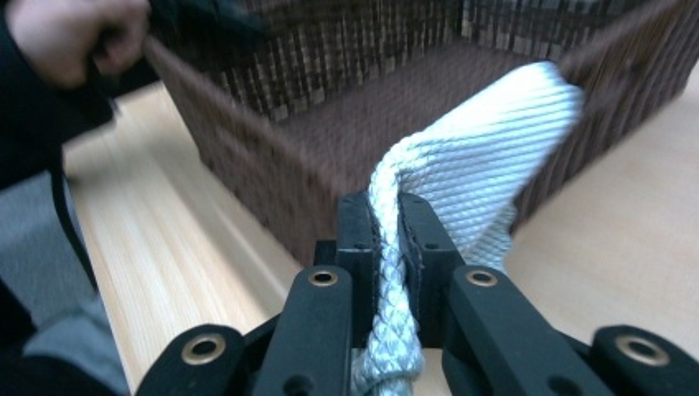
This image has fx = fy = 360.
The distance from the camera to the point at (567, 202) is 25.9 centimetres.
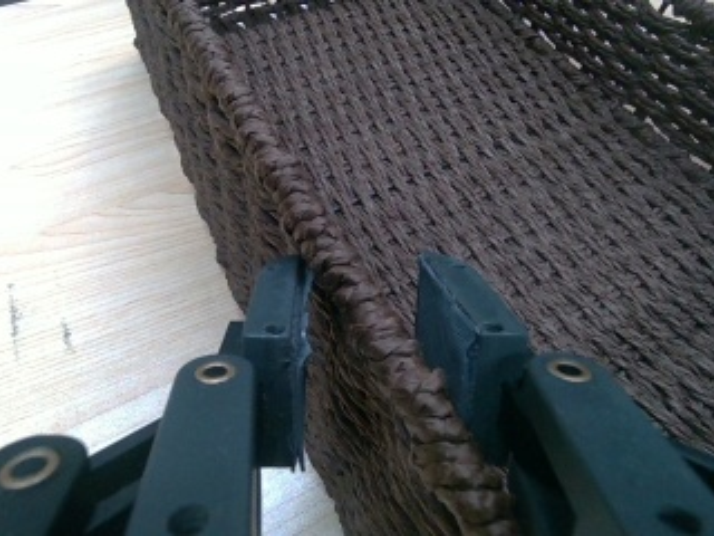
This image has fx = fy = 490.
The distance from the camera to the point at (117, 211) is 24.1 centimetres.
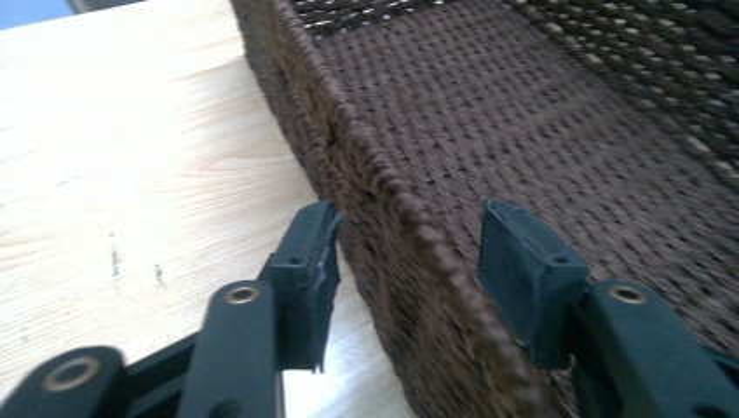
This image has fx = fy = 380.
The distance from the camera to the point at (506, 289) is 8.8 centimetres.
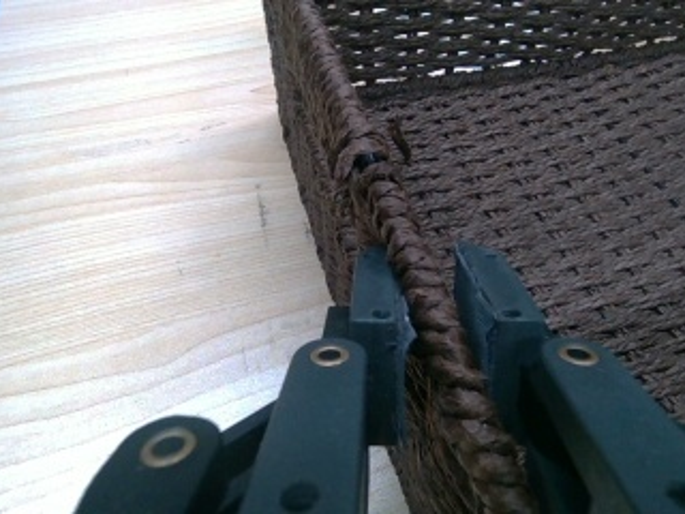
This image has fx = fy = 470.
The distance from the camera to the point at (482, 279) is 8.6 centimetres.
